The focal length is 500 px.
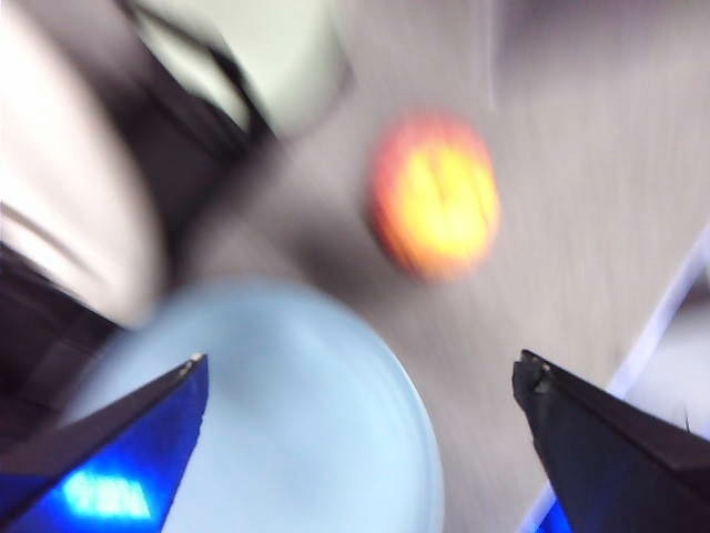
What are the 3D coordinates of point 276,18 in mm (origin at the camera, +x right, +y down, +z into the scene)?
(-51, -146, 297)

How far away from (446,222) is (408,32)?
16.7cm

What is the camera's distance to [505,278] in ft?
0.960

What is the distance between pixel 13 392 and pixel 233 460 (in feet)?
0.883

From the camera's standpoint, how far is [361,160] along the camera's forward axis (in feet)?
1.074

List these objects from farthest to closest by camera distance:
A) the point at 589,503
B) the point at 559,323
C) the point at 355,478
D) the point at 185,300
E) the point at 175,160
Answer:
the point at 175,160 > the point at 185,300 > the point at 559,323 > the point at 355,478 > the point at 589,503

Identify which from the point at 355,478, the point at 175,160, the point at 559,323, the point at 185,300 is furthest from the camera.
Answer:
the point at 175,160

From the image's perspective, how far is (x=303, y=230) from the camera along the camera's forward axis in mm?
316

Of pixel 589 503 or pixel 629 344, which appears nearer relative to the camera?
pixel 589 503

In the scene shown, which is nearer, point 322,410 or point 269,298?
point 322,410

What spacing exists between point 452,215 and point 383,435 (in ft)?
0.392

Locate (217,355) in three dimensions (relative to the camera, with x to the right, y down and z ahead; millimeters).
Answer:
(-82, 50, 284)

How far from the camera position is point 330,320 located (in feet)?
0.941

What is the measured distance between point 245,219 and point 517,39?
8.47 inches

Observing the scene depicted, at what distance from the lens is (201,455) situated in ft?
0.268

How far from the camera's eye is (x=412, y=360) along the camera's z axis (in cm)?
27.9

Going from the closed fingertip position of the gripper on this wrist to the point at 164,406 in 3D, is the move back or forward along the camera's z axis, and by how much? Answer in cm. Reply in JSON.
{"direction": "back", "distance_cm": 4.7}

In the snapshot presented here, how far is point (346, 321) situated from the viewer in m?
0.286

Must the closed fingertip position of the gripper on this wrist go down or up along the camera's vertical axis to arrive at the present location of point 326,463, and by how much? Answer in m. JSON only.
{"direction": "down", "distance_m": 0.076}

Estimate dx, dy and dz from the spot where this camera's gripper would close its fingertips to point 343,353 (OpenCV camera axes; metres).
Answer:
(-0.011, 0.021, 0.146)

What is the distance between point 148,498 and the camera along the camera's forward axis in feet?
0.204

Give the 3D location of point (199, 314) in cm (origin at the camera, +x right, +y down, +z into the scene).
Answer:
(-9.6, 2.8, 29.6)

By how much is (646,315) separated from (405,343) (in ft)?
0.430

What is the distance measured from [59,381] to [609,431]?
1.040 ft

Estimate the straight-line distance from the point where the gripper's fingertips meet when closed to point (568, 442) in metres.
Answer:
0.058

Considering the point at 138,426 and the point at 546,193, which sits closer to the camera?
the point at 138,426

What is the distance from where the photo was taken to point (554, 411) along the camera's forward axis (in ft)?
0.300
